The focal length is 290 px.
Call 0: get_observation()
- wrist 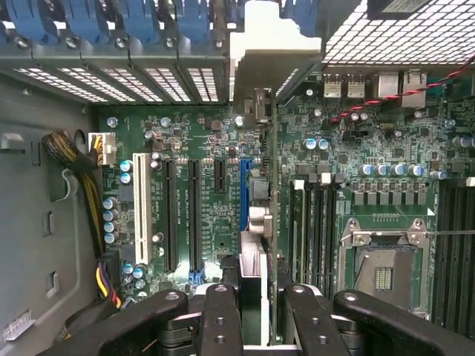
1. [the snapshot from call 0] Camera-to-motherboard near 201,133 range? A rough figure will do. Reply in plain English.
Measured from the camera, the motherboard near 201,133 is 23 cm away.
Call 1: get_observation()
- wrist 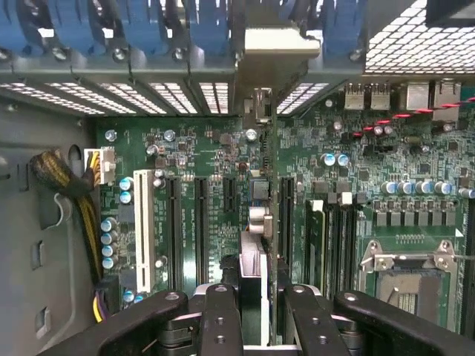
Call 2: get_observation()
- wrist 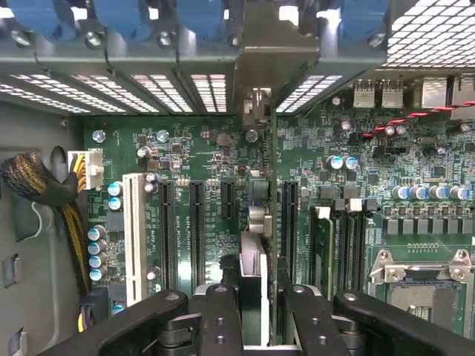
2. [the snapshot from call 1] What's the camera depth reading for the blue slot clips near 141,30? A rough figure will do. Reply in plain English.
From the lens, the blue slot clips near 141,30 are about 9 cm away.
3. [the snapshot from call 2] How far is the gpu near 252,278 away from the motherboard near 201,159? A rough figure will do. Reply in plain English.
Between the gpu near 252,278 and the motherboard near 201,159, the distance is 10 cm.
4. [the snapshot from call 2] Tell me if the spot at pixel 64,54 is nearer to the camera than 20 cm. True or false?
true
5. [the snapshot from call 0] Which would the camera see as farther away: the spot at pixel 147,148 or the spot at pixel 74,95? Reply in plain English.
Of the spot at pixel 147,148 and the spot at pixel 74,95, the more distant from the viewpoint is the spot at pixel 147,148.
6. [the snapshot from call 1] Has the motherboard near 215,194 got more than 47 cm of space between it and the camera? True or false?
false
